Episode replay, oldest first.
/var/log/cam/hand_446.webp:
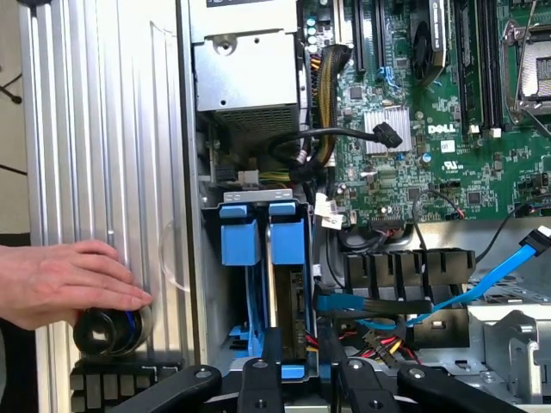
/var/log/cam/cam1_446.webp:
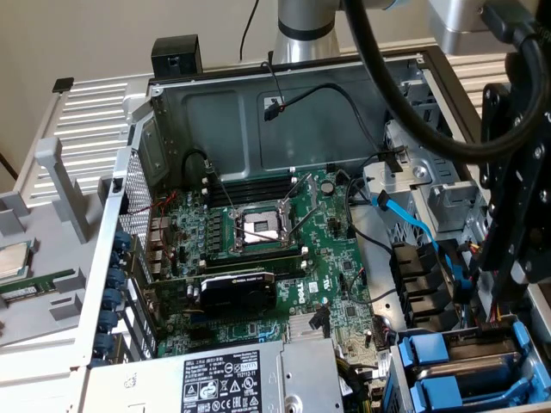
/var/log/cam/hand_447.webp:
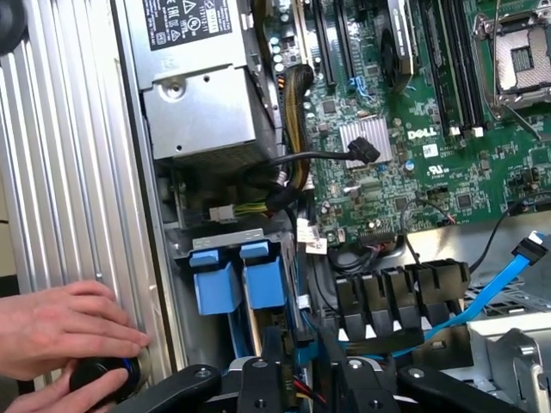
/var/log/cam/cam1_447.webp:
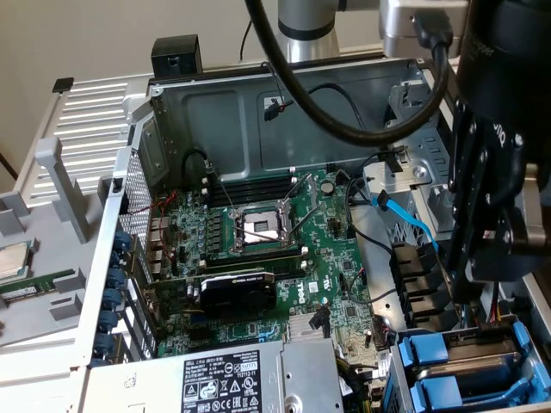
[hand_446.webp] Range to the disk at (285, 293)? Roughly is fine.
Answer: The depth is 0.22 meters.
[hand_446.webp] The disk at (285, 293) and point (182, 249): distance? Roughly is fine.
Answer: I get 0.20 meters.
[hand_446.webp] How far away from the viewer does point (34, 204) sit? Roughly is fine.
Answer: 0.41 meters from the camera.
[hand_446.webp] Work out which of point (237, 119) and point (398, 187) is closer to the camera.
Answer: Point (237, 119) is closer.
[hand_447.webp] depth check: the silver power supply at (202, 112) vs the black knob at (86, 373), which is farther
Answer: It would be the black knob.
